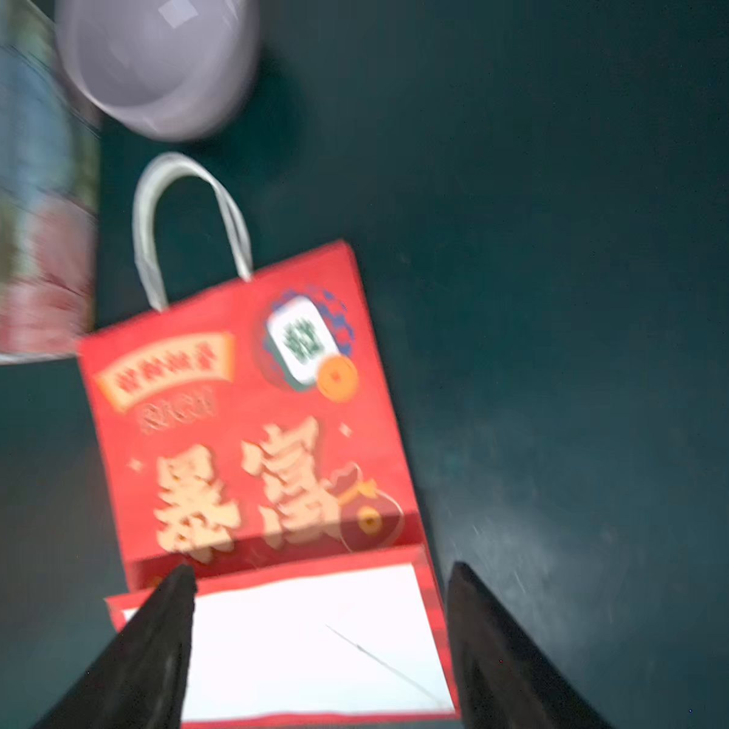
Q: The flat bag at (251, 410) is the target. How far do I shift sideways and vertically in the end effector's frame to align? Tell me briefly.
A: Move 42 mm left and 61 mm down.
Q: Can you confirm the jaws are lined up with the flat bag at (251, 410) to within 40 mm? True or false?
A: False.
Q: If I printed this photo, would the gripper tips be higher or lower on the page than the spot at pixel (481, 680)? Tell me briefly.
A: In the photo, the gripper tips appear higher than the spot at pixel (481, 680).
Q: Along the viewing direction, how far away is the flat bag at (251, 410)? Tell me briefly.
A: Maybe 266 mm.
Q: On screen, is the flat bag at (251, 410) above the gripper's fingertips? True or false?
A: True.
